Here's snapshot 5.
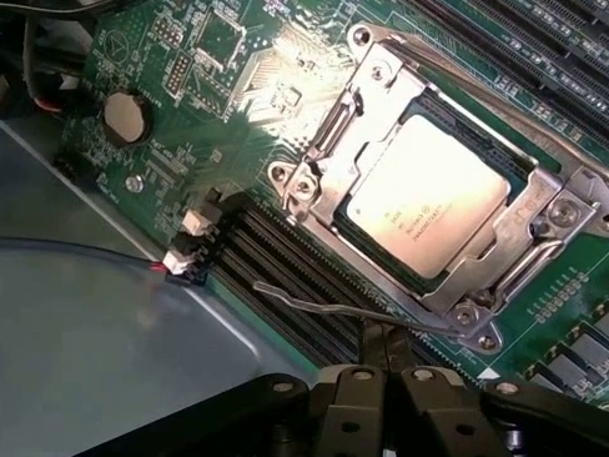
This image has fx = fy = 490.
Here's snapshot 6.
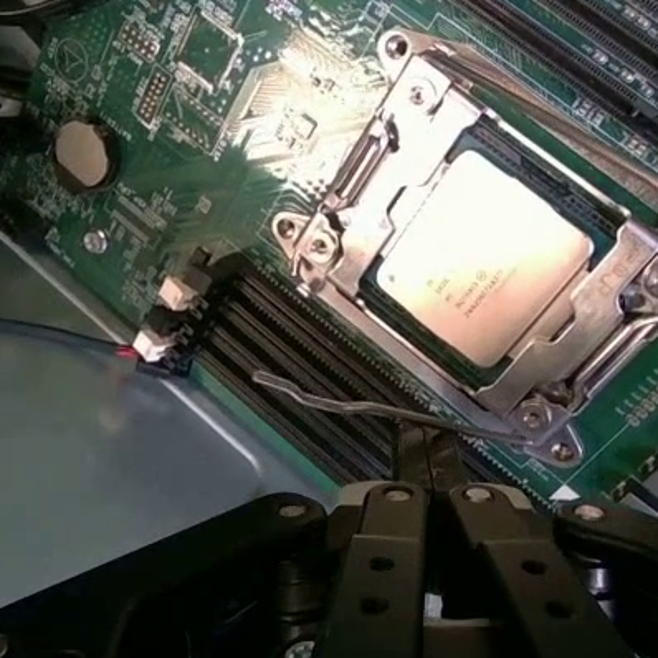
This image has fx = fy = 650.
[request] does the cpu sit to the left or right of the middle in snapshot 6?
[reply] right
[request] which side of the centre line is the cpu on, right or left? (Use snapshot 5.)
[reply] right
